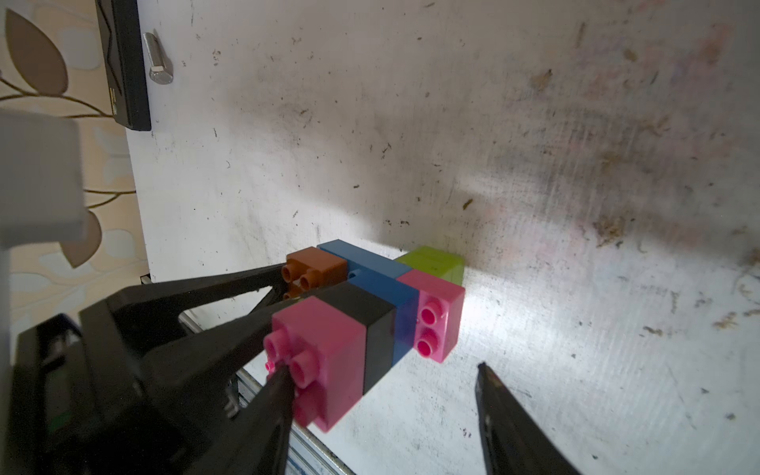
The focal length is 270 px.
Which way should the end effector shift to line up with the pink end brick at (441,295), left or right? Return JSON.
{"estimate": "right"}
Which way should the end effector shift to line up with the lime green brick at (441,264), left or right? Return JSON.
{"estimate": "right"}
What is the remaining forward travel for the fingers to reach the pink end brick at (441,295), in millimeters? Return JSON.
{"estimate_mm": 44}
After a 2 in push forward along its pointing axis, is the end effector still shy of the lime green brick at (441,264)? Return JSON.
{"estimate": true}
